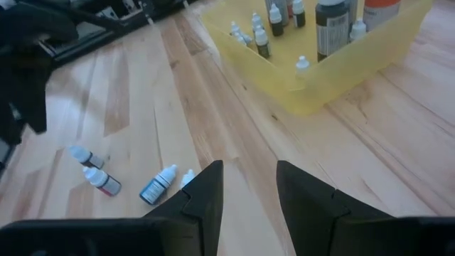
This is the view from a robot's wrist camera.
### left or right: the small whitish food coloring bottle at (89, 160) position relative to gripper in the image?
Left

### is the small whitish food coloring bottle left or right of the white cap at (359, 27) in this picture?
Left

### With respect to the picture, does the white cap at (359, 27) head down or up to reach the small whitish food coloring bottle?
Down

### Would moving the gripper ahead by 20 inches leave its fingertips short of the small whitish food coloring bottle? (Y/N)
N

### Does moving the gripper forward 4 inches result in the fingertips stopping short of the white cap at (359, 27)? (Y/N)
Y

